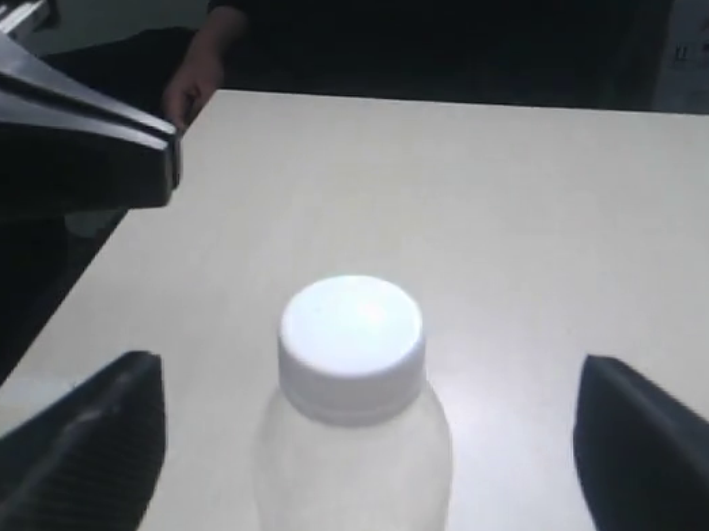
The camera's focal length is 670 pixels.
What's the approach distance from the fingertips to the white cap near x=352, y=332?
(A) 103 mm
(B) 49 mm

B

